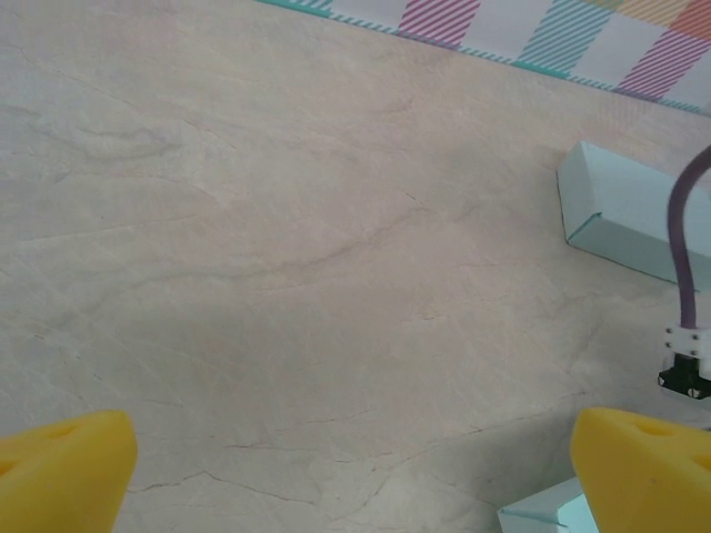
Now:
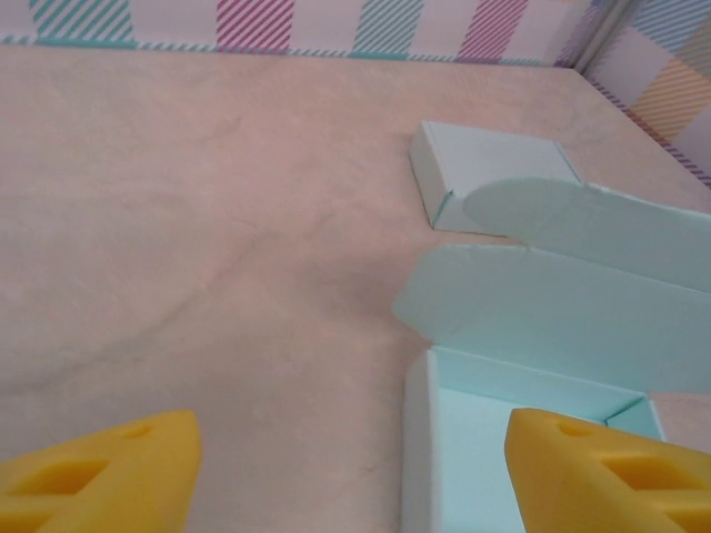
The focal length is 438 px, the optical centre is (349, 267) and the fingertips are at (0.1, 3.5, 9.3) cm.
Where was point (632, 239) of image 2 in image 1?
out of view
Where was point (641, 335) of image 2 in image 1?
out of view
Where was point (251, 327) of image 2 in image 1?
[399, 281]
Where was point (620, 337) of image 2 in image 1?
out of view
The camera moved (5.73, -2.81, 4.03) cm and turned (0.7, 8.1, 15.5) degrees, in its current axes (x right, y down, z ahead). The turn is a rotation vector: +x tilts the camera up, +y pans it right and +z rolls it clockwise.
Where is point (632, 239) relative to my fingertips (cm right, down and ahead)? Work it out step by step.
Match in image 1: out of view, so can't triangulate
Depth ≈ 16.3 cm
Right of the camera ≈ 10.7 cm
Down from the camera ≈ -1.1 cm
Offset = (right, down, depth) − fingertips = (10.7, -1.1, 16.3) − (0.1, 3.5, 9.3) = (10.6, -4.6, 7.0) cm
Between the fingers? no
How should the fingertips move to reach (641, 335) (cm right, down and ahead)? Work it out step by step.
Match in image 1: out of view, so can't triangulate
Depth ≈ 21.6 cm
Right of the camera ≈ 14.6 cm
Down from the camera ≈ 3.4 cm
Offset = (right, down, depth) − fingertips = (14.6, 3.4, 21.6) − (0.1, 3.5, 9.3) = (14.5, -0.1, 12.3) cm
Between the fingers? no
